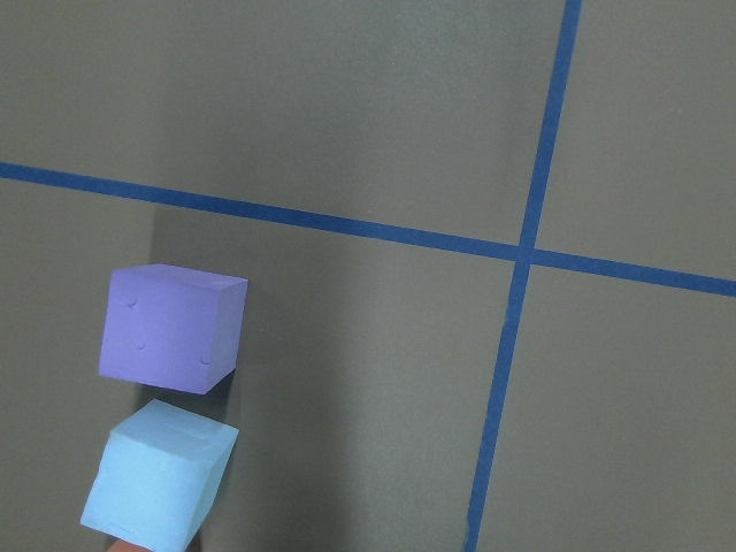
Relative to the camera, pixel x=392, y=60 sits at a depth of 33.4 centimetres.
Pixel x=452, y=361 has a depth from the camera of 34.7 centimetres.
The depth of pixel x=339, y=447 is 35.4 centimetres.
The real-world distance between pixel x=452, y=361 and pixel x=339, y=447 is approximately 9.4 centimetres.
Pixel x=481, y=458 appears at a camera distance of 35.1 centimetres.
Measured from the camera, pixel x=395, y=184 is 34.0 centimetres away.
